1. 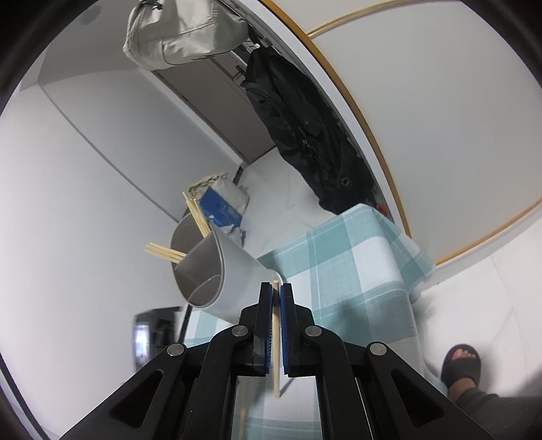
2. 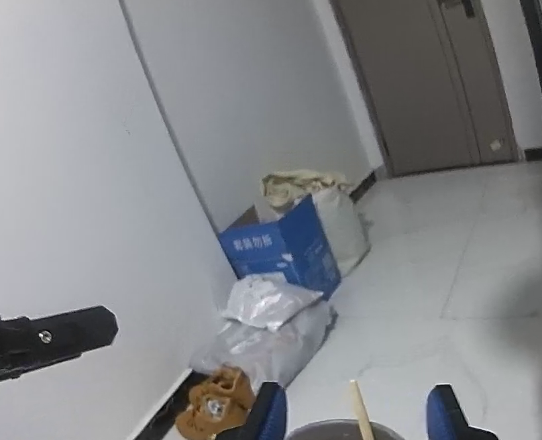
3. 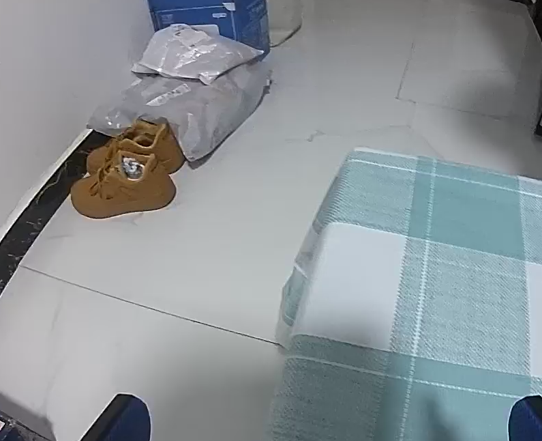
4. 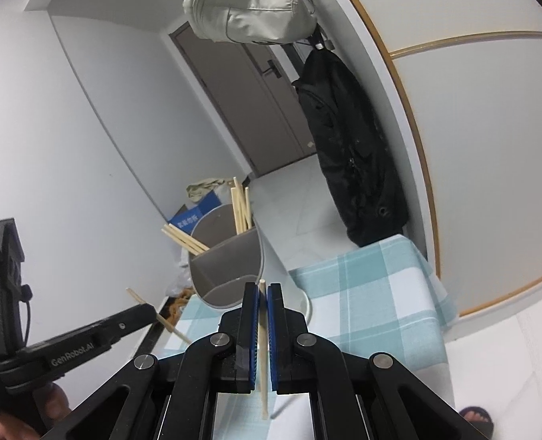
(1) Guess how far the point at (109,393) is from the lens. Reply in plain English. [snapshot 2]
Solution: The depth of the point at (109,393) is 42.3 inches.
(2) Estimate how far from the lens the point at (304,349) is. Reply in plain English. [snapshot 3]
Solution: The range from the camera to the point at (304,349) is 7.4 inches.
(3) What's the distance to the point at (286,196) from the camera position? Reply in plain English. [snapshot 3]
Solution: The camera sees the point at (286,196) at a depth of 34.4 inches.
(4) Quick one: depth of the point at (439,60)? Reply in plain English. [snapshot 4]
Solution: In camera coordinates, the point at (439,60) has a depth of 8.0 inches.
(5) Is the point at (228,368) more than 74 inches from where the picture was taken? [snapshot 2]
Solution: No.
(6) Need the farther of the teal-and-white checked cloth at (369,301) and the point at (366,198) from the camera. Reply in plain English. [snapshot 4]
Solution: In terms of distance to the camera, between the teal-and-white checked cloth at (369,301) and the point at (366,198) the larger belongs to the point at (366,198).
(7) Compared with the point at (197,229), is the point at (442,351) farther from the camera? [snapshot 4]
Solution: No.
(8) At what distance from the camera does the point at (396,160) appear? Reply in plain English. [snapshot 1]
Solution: The point at (396,160) has a depth from the camera of 9.9 inches.
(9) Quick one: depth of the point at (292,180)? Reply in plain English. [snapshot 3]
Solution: The point at (292,180) has a depth from the camera of 35.7 inches.
